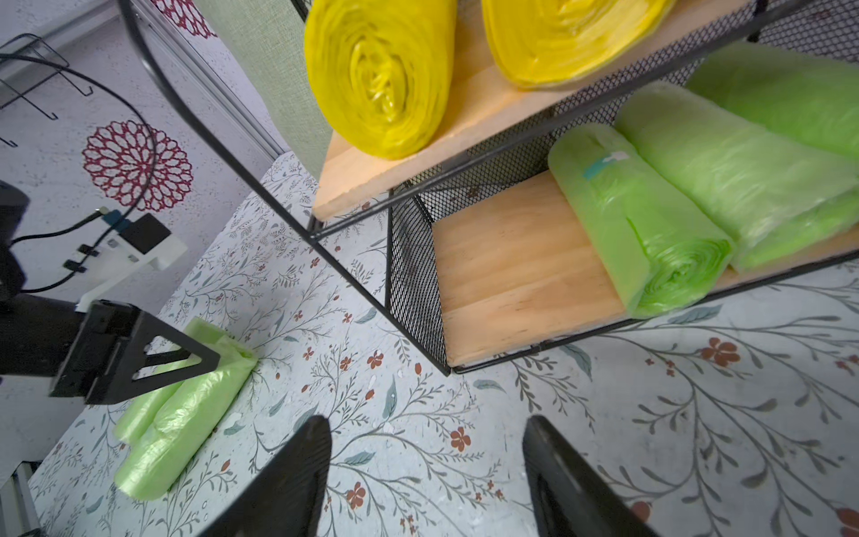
**Question:** Pulling the green roll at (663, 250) toward the side edge of the photo it's closest to: left or right?
**Answer:** right

**Question:** Would packing the green roll away shrink the tally of items left of the gripper in the camera's view?
**Answer:** no

